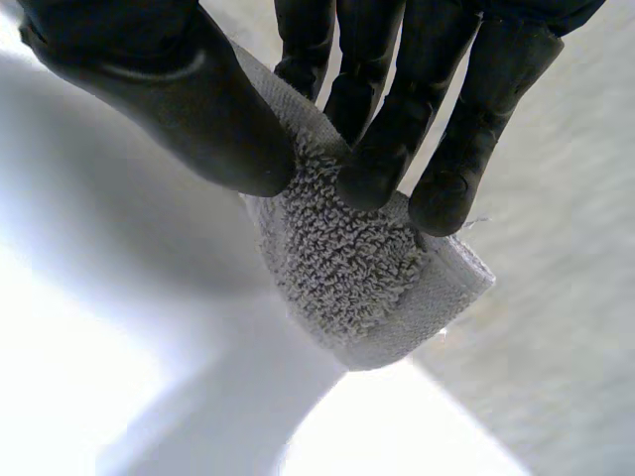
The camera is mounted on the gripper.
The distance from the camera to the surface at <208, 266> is 0.494 m.
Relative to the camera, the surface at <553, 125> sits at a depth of 0.476 m.
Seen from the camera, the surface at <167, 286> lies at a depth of 0.428 m.
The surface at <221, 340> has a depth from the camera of 0.424 m.
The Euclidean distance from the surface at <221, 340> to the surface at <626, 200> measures 0.495 m.
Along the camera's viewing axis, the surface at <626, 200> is 0.456 m out.
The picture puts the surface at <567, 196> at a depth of 0.479 m.
